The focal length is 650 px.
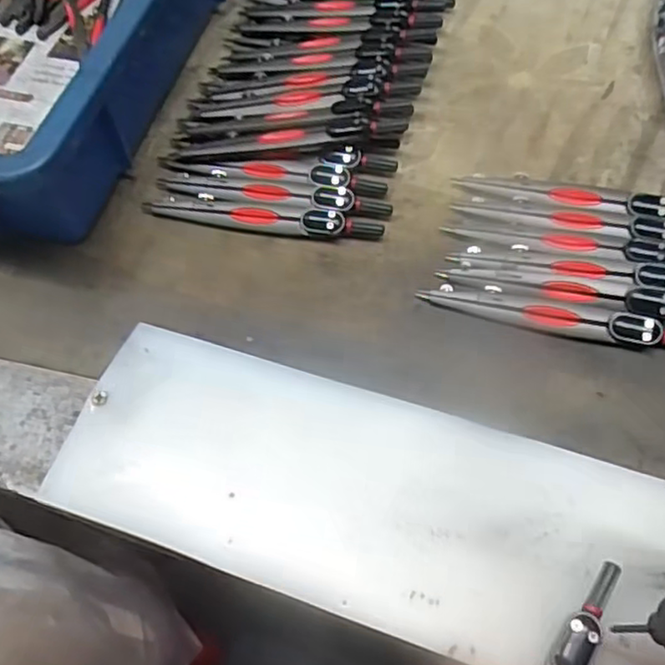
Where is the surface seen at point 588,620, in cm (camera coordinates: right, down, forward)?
(9.1, 10.3, 23.2)

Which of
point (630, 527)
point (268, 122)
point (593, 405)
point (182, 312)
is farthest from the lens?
point (268, 122)

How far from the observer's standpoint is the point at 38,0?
0.434m

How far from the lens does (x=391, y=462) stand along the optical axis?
0.926 feet

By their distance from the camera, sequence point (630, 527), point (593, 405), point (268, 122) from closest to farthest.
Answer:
point (630, 527) < point (593, 405) < point (268, 122)

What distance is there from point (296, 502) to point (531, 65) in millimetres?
306

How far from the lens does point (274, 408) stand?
0.301 m

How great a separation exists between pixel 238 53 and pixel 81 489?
0.942 ft

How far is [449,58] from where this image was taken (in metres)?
0.413

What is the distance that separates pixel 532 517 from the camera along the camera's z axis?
0.877 feet

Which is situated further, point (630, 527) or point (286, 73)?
point (286, 73)

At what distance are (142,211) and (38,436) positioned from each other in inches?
5.24

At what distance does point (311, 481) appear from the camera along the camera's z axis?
282 millimetres

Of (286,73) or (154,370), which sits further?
(286,73)

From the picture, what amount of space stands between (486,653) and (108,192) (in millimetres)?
295

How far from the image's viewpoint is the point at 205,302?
33.4 centimetres

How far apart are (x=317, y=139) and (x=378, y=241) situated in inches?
2.64

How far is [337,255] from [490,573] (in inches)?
6.81

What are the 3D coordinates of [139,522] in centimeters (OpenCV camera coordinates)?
(-8.1, 8.0, 27.2)

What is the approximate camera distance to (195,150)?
375mm

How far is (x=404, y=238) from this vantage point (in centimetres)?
34.8

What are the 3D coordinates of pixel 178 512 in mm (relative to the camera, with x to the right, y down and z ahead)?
(-65, 76, 275)

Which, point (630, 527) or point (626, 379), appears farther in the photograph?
point (626, 379)
